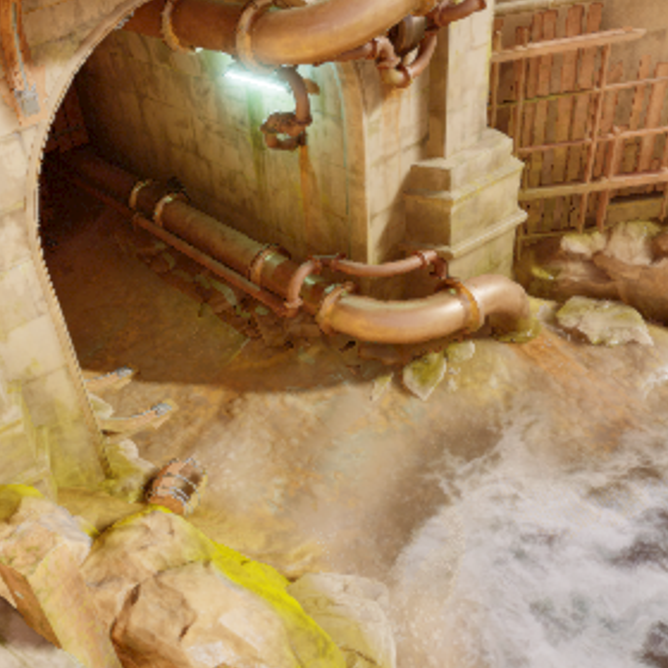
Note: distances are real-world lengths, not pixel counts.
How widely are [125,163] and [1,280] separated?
28.0ft

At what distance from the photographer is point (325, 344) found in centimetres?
1072

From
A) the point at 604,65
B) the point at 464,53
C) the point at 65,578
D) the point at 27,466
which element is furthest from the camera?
the point at 604,65

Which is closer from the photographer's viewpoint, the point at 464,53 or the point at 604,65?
the point at 464,53

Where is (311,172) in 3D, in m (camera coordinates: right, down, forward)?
(-0.38, -2.06, 10.22)

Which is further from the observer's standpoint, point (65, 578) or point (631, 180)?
point (631, 180)

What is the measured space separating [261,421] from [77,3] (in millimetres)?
5495

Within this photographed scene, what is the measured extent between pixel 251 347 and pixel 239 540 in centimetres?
338

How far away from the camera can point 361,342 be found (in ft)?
35.5

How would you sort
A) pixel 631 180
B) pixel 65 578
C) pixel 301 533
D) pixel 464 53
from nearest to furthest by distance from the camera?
pixel 65 578, pixel 301 533, pixel 464 53, pixel 631 180

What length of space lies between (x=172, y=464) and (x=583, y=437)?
16.0 feet

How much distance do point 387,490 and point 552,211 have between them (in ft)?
15.7

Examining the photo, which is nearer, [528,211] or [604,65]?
[604,65]

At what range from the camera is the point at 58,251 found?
548 inches

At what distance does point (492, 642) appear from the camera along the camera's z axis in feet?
25.6

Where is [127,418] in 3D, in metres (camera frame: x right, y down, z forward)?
(-2.78, 1.14, 9.84)

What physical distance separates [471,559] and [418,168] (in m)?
4.61

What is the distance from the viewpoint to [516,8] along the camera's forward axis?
9780 mm

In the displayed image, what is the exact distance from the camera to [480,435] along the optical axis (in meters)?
9.87

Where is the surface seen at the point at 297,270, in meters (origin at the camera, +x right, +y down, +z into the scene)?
(-0.55, -0.79, 9.98)

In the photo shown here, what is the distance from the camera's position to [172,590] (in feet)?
21.3

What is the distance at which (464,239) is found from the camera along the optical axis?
33.5ft

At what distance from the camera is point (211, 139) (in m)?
11.8
